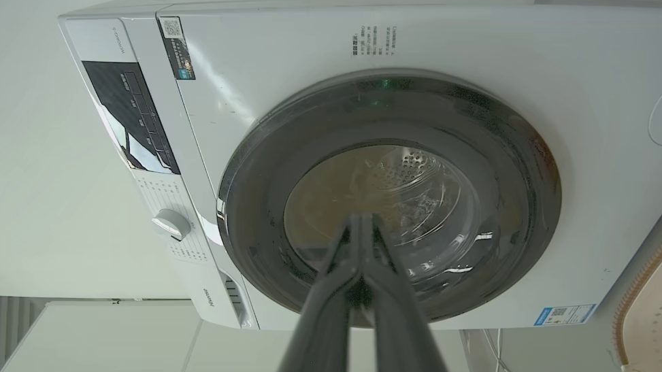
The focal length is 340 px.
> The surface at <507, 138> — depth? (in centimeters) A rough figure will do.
about 38 centimetres
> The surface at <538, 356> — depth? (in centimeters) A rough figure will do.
about 92 centimetres
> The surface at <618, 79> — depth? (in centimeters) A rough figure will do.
about 37 centimetres
